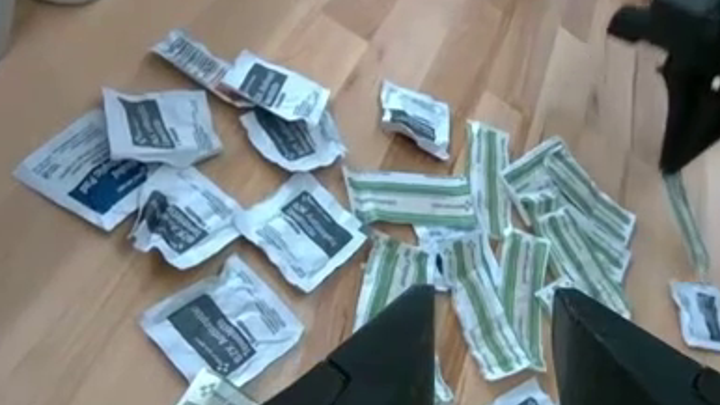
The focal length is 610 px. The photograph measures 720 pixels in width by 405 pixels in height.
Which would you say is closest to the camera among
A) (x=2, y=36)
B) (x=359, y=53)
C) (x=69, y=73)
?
(x=2, y=36)

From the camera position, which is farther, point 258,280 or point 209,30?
point 209,30

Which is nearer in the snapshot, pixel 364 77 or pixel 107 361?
pixel 107 361

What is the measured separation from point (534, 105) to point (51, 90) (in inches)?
12.53

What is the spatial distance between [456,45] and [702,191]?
0.844 feet

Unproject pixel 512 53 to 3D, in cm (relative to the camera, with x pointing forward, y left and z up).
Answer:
(48.2, -12.4, 12.1)

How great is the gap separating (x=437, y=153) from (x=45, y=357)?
0.773 feet

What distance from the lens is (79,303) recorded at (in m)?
0.263

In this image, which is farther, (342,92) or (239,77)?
(342,92)

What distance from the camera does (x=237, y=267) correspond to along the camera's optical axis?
0.294m

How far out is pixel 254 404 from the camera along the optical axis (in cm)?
26.5

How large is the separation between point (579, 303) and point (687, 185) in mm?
472

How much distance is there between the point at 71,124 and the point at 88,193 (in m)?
0.038

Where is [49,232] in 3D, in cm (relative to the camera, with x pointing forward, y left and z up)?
(27.3, 12.9, -1.3)

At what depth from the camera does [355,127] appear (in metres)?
0.373

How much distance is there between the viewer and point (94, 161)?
0.294m

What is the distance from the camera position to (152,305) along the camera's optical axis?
27.2 centimetres

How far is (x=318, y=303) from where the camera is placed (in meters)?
0.302

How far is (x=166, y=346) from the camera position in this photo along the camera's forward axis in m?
0.264

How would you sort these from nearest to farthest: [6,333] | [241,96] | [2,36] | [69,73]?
1. [6,333]
2. [2,36]
3. [69,73]
4. [241,96]

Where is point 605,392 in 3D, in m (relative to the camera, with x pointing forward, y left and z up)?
(0.077, -0.033, -0.026)

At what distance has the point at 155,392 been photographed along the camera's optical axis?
0.255 metres

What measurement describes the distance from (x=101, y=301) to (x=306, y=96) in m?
0.159
